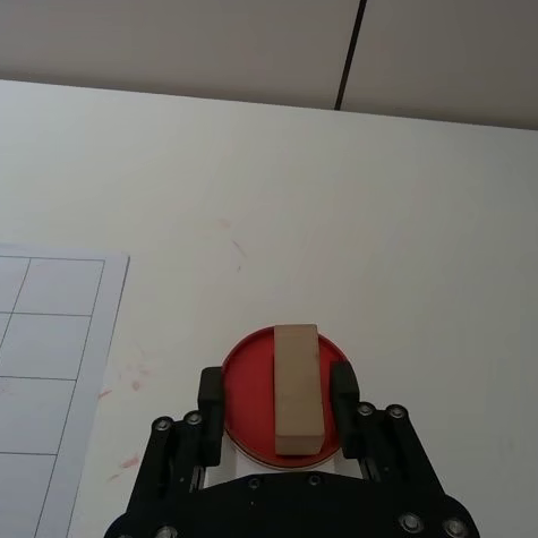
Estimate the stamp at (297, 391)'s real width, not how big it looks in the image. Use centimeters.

About 1.8 cm.

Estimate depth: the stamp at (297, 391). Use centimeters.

About 17.5 cm.

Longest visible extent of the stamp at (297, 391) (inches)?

About 2.1 in.

